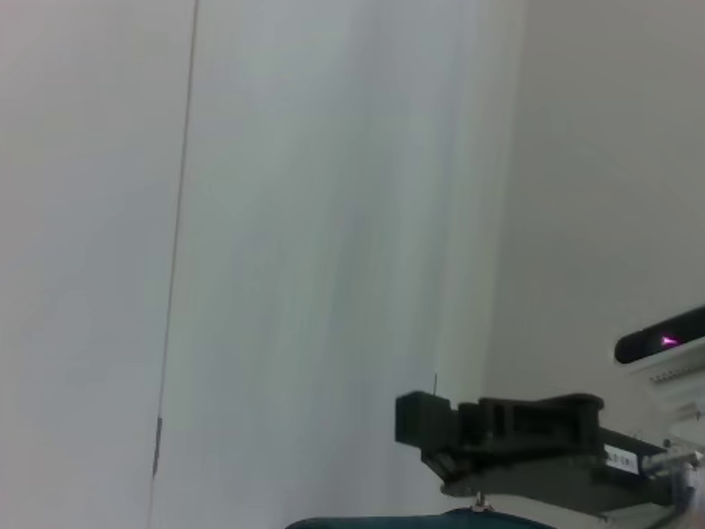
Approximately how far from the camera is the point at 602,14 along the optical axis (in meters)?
1.529

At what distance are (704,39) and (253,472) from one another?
1.028 meters

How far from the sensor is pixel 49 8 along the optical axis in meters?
0.550

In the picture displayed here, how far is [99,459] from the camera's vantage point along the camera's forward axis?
0.622m

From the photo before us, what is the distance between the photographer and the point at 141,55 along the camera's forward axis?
63.1 cm

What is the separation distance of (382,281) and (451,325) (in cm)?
29.9

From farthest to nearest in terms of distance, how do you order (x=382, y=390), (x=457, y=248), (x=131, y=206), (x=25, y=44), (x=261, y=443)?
(x=457, y=248)
(x=382, y=390)
(x=261, y=443)
(x=131, y=206)
(x=25, y=44)

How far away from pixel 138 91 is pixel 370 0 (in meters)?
0.411

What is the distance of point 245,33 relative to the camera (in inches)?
29.72

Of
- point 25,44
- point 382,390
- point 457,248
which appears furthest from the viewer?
point 457,248

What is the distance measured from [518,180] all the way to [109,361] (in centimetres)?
105.1

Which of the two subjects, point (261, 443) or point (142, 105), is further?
point (261, 443)

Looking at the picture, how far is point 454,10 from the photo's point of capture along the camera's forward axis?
123.2 cm

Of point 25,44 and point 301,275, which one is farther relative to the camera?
point 301,275

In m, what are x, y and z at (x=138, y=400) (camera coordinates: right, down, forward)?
(-0.150, 0.095, 0.657)

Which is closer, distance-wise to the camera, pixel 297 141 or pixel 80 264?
pixel 80 264

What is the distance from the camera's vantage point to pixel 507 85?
4.954 feet

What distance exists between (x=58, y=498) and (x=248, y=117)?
335 mm

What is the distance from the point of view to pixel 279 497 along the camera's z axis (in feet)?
2.907

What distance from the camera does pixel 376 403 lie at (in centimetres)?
110.5

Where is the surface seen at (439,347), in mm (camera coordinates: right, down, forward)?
(120, 114, 1308)

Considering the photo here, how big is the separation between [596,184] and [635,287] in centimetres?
17.3

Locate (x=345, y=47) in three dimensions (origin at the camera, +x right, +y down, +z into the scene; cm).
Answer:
(-0.7, -20.9, 93.0)
